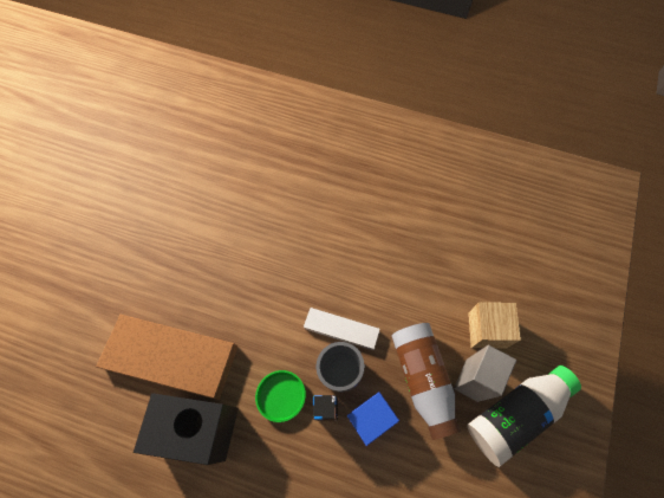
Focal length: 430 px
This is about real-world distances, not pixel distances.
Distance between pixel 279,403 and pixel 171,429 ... 0.107m
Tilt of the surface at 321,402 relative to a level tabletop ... 1°
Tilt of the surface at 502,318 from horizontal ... 0°
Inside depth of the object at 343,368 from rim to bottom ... 0.033m
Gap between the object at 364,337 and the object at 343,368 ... 0.009m
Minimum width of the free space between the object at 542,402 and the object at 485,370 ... 0.009m
